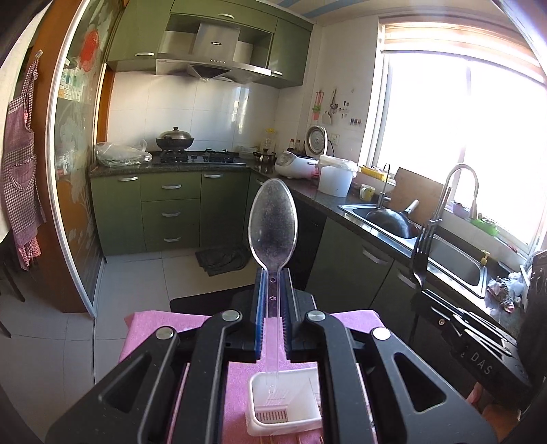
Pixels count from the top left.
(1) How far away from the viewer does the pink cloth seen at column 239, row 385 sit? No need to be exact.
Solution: The camera is 28 cm from the pink cloth seen at column 239, row 385.
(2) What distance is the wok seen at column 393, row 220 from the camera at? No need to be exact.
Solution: Around 90 cm.
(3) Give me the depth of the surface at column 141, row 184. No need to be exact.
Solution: The camera is 129 cm from the surface at column 141, row 184.
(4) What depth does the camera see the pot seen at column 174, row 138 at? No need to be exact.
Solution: It's 141 cm away.
